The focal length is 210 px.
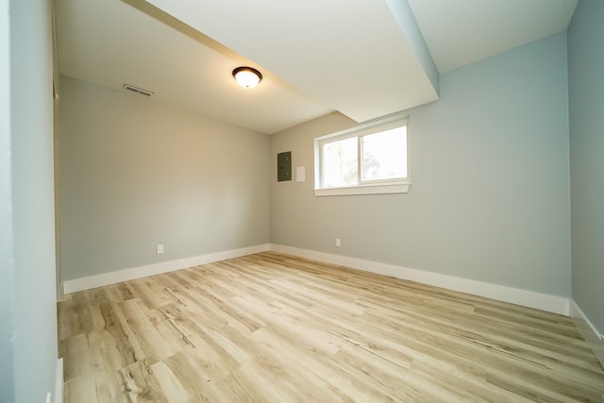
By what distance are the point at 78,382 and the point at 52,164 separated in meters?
1.12

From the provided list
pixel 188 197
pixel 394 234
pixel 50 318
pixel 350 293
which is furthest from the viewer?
pixel 188 197

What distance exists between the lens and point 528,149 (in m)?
1.80

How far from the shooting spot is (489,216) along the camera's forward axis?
6.45 ft

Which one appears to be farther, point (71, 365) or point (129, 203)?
point (129, 203)

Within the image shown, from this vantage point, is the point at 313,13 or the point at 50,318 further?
the point at 313,13

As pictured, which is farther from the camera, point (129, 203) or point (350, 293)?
point (129, 203)

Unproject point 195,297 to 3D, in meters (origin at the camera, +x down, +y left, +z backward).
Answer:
(0.92, 1.02, -2.04)

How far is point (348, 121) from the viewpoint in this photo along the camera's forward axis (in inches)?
119

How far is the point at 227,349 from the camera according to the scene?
1.31 m

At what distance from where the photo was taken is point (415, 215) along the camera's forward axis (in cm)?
241

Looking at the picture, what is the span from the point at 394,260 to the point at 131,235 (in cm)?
323

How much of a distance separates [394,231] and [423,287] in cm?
65

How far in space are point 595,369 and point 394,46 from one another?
2.20 metres

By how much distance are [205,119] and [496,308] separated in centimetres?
407

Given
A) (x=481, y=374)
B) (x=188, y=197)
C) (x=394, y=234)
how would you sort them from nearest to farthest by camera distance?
(x=481, y=374)
(x=394, y=234)
(x=188, y=197)

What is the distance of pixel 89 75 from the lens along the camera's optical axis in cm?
223

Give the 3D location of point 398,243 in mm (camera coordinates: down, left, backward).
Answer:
(508, -1158, -2543)

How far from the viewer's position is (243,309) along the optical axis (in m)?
1.81

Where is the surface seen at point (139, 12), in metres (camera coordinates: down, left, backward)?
(-1.36, 1.17, -1.53)

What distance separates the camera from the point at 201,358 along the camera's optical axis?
124 cm

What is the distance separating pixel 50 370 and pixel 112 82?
275 centimetres

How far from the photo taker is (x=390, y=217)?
8.59 feet
